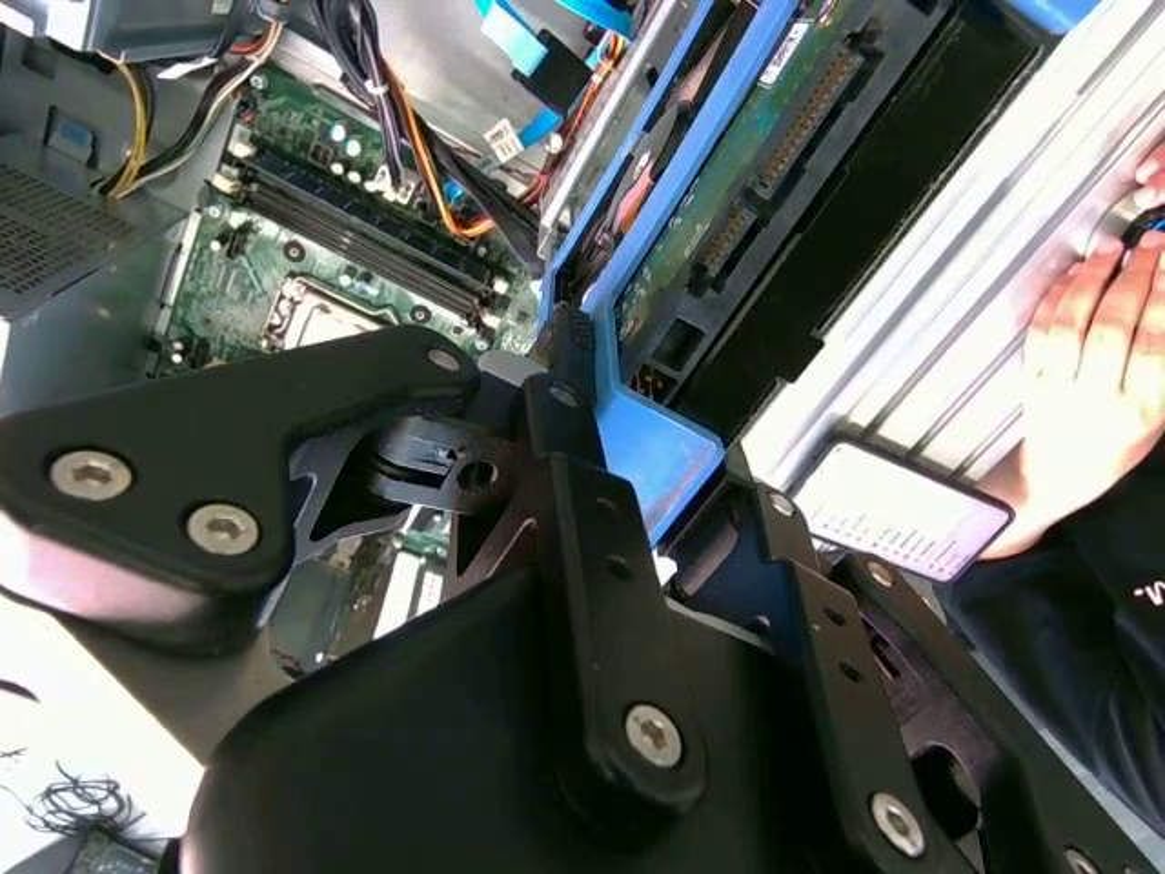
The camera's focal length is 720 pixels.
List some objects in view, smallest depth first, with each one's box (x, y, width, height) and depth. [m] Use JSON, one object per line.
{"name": "green circuit board", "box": [615, 0, 244, 344], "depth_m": 0.119}
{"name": "black cable bundle", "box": [311, 0, 230, 275], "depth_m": 0.286}
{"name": "black cable bundle", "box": [115, 24, 169, 173], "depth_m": 0.343}
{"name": "green circuit board", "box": [249, 67, 135, 113], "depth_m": 0.360}
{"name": "green circuit board", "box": [153, 195, 384, 180], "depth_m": 0.396}
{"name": "smartphone", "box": [794, 441, 220, 142], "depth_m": 0.495}
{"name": "green circuit board", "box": [399, 513, 51, 48], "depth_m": 0.498}

